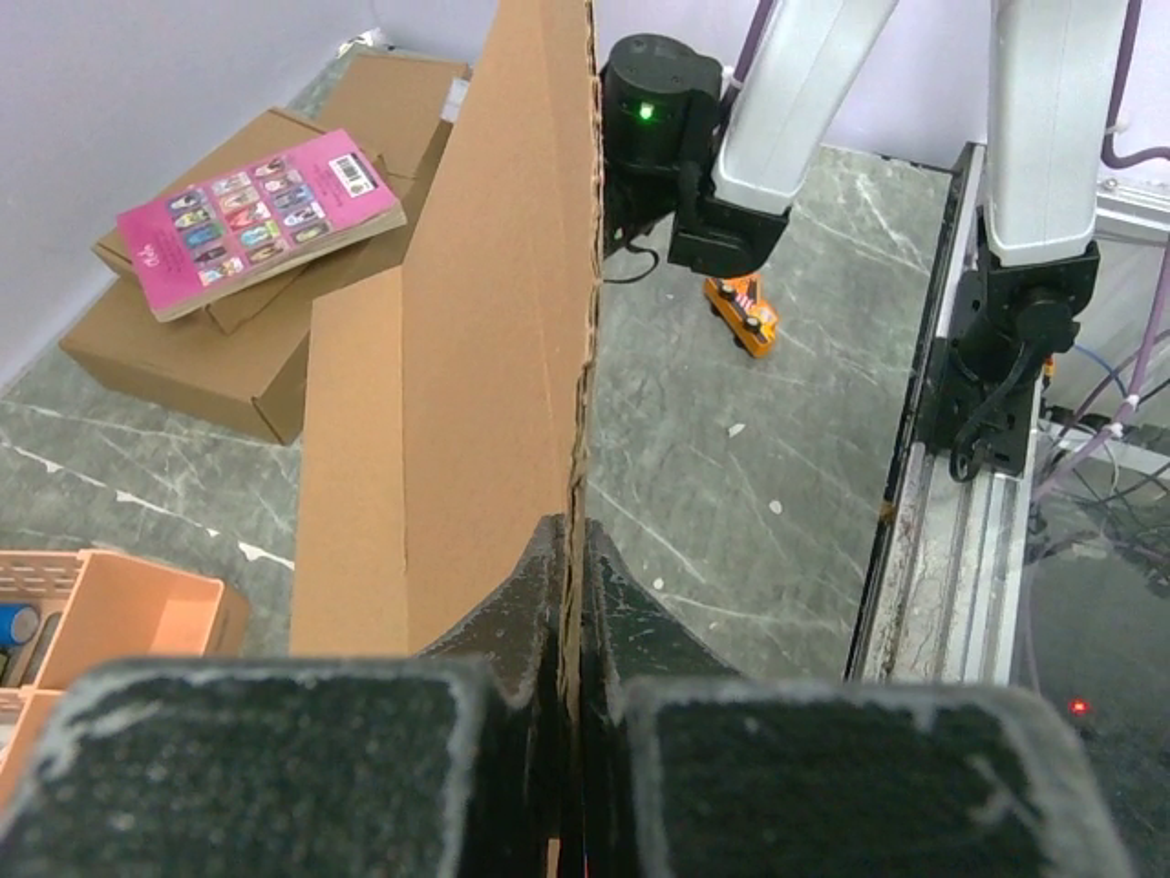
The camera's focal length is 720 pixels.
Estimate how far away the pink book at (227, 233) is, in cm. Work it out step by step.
Real span ≈ 19.7 cm
Edge pixels: (136, 271), (376, 171)
Span in pixels = √((376 - 136)² + (271 - 171)²) = 260 px
Distance from the camera = focal length × real span / span in pixels = 720 × 19.7 / 260 = 54.6 cm
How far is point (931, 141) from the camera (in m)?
0.75
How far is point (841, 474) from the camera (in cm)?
54.1
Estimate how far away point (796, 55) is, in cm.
37.1
